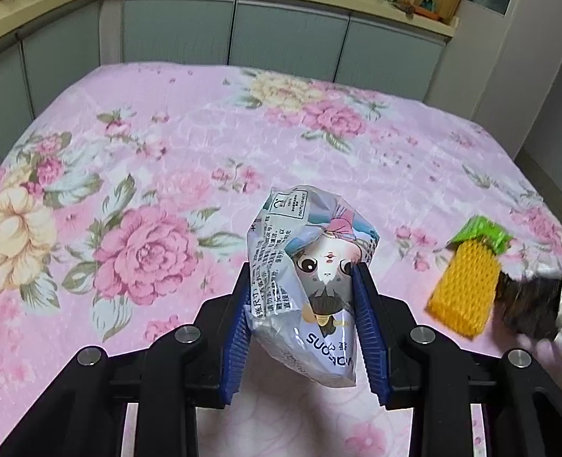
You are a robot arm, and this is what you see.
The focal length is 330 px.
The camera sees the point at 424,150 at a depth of 36.4 cm.
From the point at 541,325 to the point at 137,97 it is 43.9 cm.
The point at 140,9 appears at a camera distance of 77.6 cm.
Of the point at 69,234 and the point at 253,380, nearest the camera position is the point at 253,380.
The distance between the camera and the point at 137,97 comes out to 32.9 cm.
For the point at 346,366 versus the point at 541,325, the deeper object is the point at 541,325.
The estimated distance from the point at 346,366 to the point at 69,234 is 20.8 cm.
